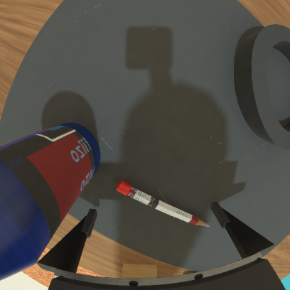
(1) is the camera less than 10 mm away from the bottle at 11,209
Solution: no
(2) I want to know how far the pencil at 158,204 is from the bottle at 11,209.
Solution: 107 mm
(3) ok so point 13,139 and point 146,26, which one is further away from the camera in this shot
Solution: point 13,139
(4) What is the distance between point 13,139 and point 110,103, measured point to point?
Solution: 113 mm
